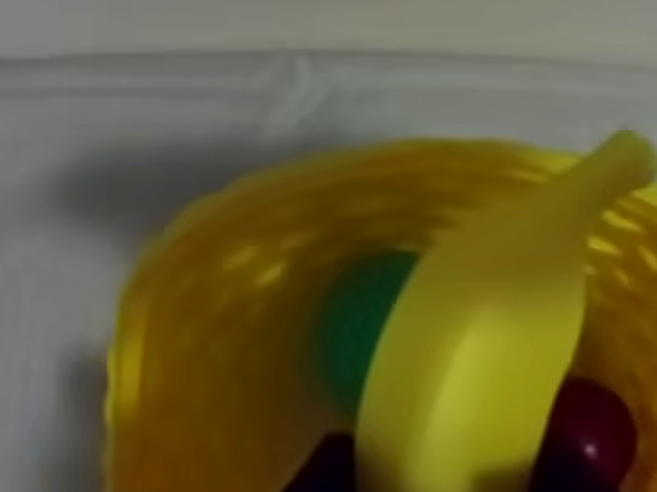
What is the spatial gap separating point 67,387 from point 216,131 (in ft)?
0.488

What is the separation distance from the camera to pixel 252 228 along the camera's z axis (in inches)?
8.85

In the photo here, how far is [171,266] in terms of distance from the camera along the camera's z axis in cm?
21.4

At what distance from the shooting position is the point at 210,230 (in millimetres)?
217

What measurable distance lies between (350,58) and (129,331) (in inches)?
7.51

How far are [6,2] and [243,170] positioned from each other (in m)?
0.157

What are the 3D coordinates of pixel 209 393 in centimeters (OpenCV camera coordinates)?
(-4.2, 5.0, 23.6)

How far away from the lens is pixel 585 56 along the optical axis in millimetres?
306

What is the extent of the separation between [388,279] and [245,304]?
0.166 feet

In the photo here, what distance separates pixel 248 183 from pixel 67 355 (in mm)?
178

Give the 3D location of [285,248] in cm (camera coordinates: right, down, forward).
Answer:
(-1.5, 0.1, 23.6)

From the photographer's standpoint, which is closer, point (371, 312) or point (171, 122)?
point (371, 312)

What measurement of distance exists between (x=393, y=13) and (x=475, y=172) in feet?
0.407

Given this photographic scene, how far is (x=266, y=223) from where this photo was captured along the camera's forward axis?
0.225m

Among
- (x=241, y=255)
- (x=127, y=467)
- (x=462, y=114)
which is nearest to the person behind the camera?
(x=127, y=467)

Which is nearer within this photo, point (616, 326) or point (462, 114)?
point (616, 326)

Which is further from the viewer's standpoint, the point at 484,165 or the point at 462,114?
the point at 462,114

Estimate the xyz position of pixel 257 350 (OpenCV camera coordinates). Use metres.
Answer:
(-0.026, 0.037, 0.250)

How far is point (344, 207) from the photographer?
0.229 meters

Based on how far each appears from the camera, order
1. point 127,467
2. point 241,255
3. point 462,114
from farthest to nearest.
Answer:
point 462,114
point 241,255
point 127,467

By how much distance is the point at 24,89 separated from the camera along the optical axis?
0.375 metres

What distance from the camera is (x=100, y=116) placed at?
360 mm

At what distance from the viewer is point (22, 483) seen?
0.325 m
